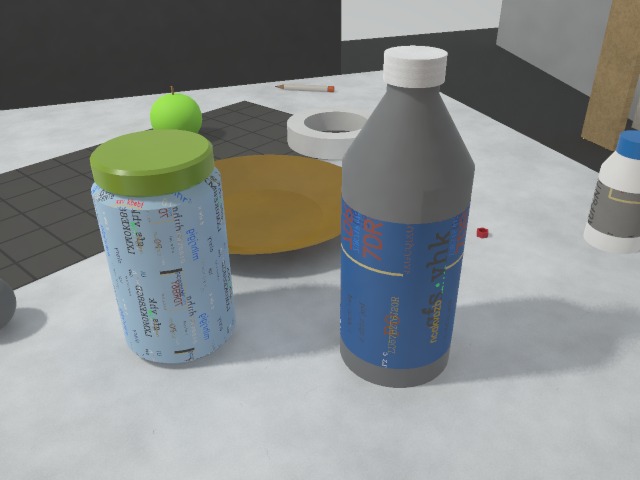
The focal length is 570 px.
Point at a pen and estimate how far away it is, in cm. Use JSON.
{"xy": [307, 87], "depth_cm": 87.1}
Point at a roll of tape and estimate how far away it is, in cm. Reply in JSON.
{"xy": [325, 122], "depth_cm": 71.4}
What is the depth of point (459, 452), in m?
0.299
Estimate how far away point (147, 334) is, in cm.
34.1
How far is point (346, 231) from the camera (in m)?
0.310
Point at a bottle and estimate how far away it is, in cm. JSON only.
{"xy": [403, 227], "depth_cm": 28.4}
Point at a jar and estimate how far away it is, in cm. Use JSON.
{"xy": [165, 242], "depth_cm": 30.9}
